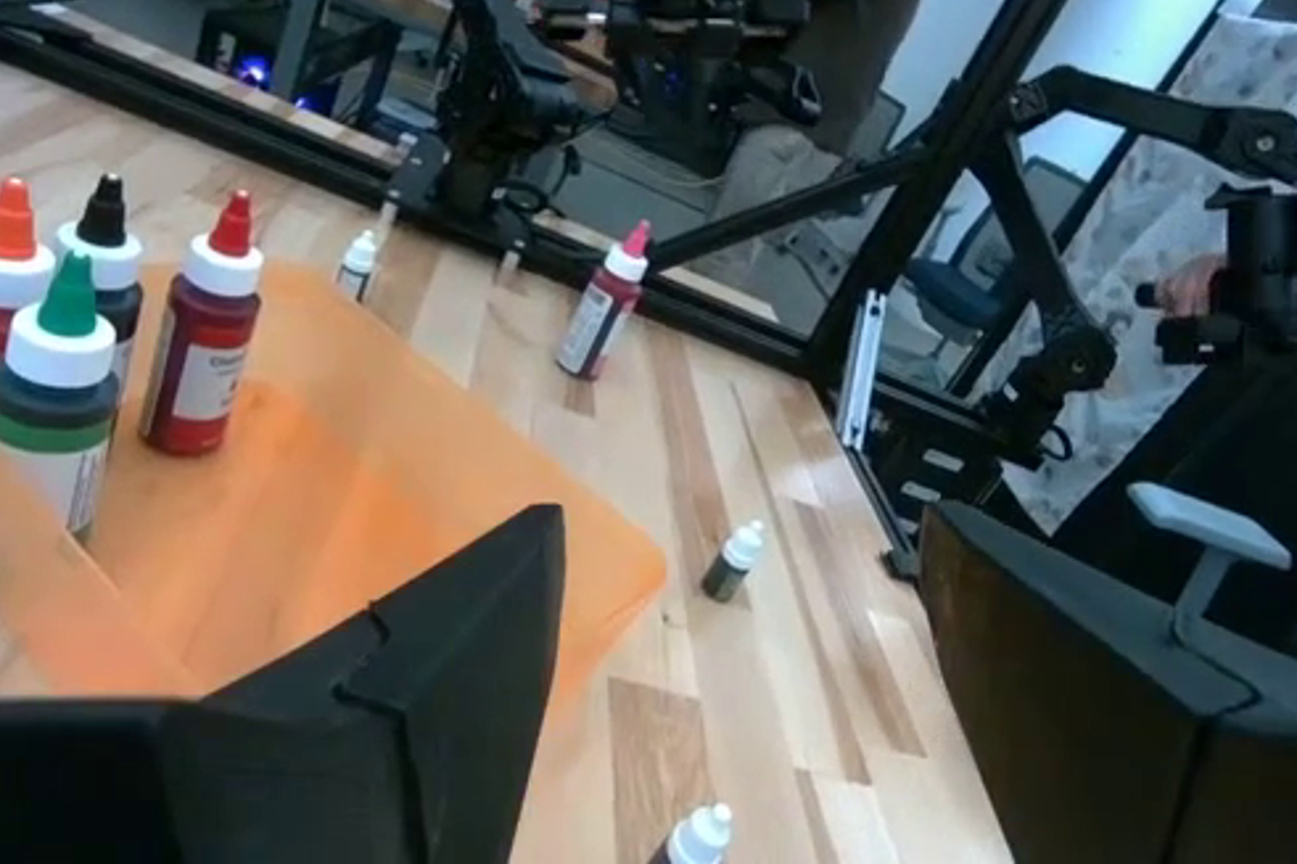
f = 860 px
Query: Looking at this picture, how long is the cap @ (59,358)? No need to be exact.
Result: about 4 cm
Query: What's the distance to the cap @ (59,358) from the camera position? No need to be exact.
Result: about 26 cm
